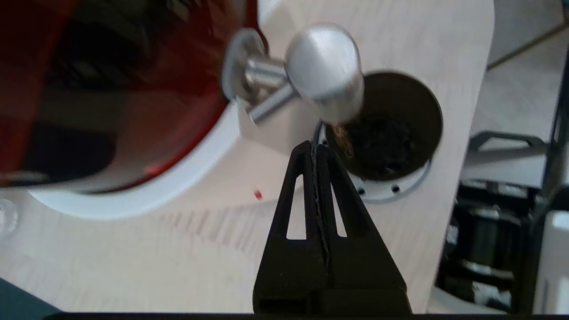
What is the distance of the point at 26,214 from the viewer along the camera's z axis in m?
0.499

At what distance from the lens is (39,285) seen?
1.555 feet

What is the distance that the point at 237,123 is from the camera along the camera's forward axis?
0.145 m

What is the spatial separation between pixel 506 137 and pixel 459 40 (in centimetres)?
60.1

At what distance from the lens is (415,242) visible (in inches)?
12.98

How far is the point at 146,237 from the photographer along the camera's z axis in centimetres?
42.7

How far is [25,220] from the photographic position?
0.499 meters

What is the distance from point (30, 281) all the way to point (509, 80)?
1.380 m

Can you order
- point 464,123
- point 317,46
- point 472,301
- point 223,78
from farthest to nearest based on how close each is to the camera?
point 472,301, point 464,123, point 223,78, point 317,46

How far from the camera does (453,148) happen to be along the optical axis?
330 mm

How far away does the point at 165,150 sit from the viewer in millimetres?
143

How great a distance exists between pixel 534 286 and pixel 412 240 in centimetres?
16.9

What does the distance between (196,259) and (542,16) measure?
52.78 inches

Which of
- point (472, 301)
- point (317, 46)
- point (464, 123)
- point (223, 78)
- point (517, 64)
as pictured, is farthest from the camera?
point (517, 64)

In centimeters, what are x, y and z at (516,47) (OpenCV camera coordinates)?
(80.6, -40.3, 100.2)

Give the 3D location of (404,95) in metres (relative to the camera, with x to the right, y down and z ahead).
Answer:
(0.083, -0.047, 0.201)

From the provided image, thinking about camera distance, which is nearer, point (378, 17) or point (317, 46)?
point (317, 46)

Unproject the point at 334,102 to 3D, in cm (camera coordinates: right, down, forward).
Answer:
(1.9, -2.3, 11.0)

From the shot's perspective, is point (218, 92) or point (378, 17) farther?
point (378, 17)

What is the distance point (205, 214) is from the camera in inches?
15.89

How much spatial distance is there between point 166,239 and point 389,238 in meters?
0.304

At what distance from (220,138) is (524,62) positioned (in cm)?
123.2

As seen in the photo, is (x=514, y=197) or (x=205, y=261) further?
(x=514, y=197)
